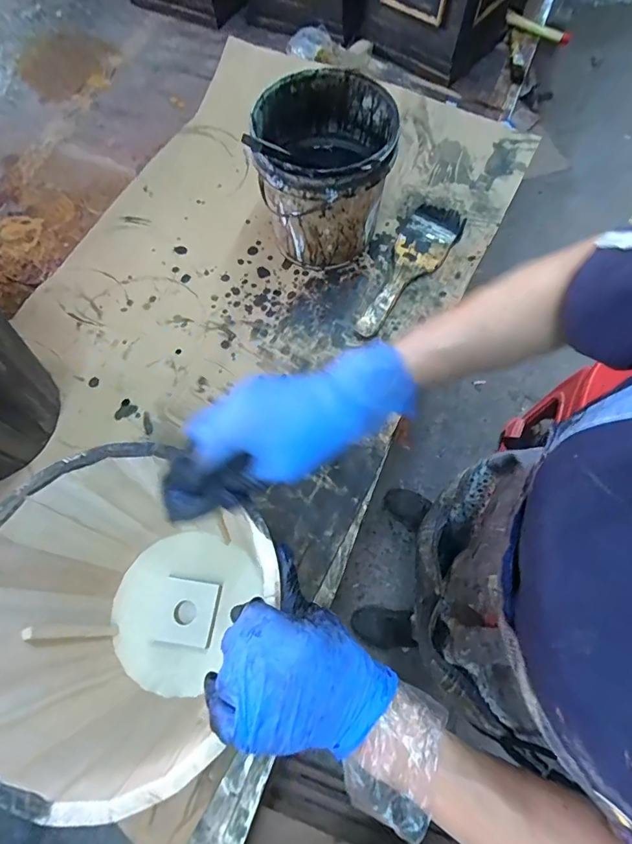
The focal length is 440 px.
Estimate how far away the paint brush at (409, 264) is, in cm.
63.7
